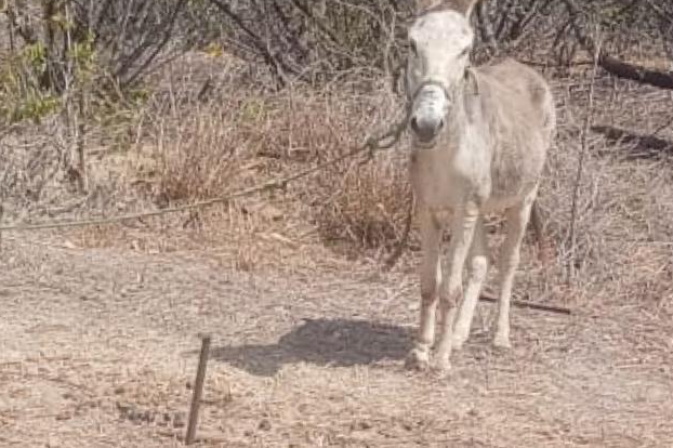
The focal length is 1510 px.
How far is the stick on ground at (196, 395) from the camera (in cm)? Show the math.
Edges: (207, 333), (189, 445)
True size ≈ 40.2 cm
Size in the image = √((207 − 189)² + (445 − 333)²) = 113 px
Depth = focal length × true size ÷ size in the image = 1510 × 40.2 ÷ 113 = 537.2 cm
